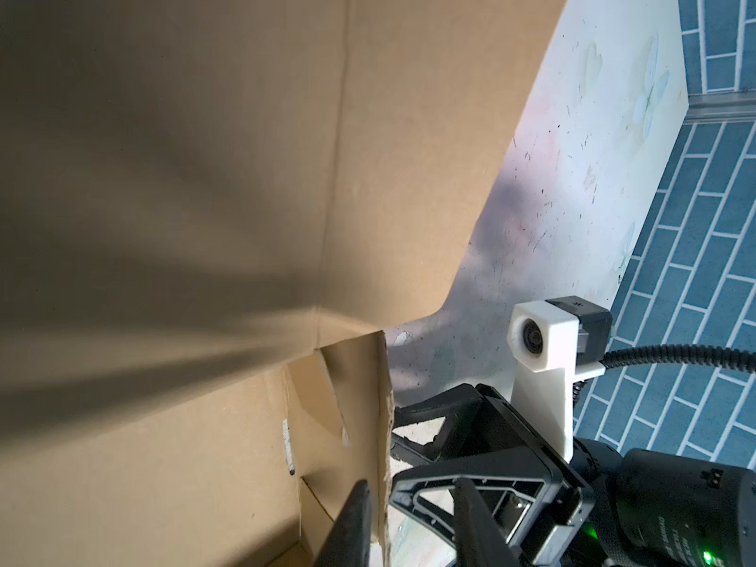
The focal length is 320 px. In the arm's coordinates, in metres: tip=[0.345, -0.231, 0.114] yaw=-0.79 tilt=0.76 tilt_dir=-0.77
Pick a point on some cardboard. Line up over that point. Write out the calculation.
Cardboard: at (232, 174)
Spot straight below the gripper: (268, 350)
Gap right in the picture ~ -0.022 m
Gap up in the picture ~ 0.082 m
Picture right, in the arm's axes = (cos(yaw), sin(yaw)) = (cos(-0.79), sin(-0.79)) = (0.704, -0.710)
Picture up, in the arm's axes = (-sin(yaw), cos(yaw)) = (0.710, 0.704)
Move = gap right * picture right + gap up * picture up = -0.022 * (0.704, -0.710) + 0.082 * (0.710, 0.704) = (0.043, 0.073) m
Target = tip + move = (0.345, -0.231) + (0.043, 0.073) = (0.388, -0.158) m
Length of the move = sqrt(0.043**2 + 0.073**2) = 0.085 m
Lined up already (within 0.02 m)? 0.085 >= 0.02, so no
